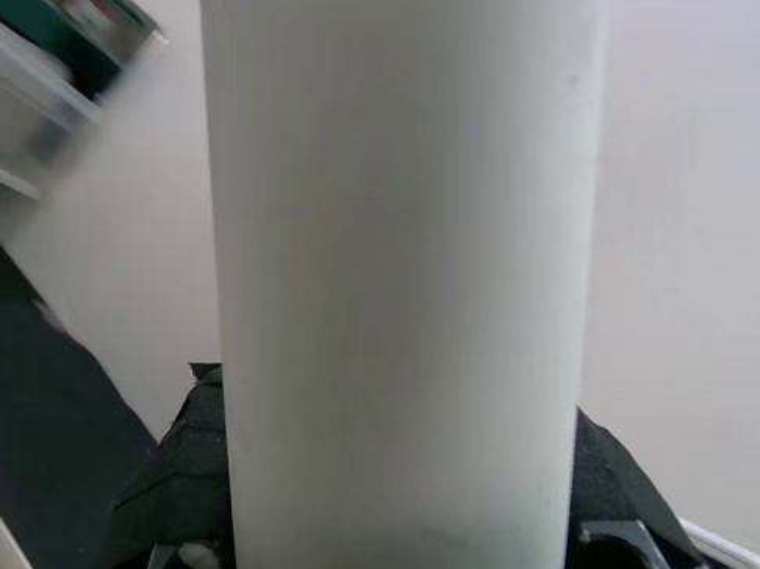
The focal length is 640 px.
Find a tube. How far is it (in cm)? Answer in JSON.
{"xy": [399, 302], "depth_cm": 5.4}
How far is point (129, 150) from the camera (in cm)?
84.5
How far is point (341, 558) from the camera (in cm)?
5.6
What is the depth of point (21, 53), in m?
0.738
